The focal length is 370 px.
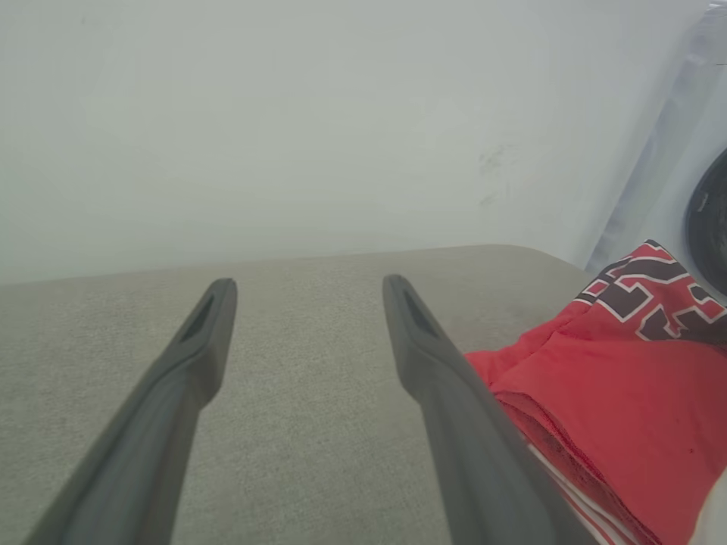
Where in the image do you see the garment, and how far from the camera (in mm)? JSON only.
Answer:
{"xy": [639, 393], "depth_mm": 290}

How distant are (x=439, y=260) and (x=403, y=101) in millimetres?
308

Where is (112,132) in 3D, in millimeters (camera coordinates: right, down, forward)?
(-342, -192, 468)

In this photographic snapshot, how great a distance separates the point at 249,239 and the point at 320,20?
14.18 inches

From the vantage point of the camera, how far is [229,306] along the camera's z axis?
0.301 feet

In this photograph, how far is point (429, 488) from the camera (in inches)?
9.01

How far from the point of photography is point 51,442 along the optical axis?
0.20 metres

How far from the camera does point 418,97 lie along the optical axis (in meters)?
0.67

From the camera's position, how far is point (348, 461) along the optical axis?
0.23 m

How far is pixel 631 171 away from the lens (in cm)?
108.2

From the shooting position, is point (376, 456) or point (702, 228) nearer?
point (376, 456)

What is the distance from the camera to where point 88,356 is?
26.0 centimetres

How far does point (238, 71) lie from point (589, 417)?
0.57m

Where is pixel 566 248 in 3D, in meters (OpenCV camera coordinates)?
(0.589, -0.071, 1.134)

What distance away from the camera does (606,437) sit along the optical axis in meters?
0.26

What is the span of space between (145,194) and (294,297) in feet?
1.06

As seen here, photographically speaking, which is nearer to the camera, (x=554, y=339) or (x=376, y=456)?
(x=376, y=456)

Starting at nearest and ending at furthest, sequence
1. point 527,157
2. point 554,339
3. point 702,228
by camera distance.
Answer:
point 554,339
point 527,157
point 702,228
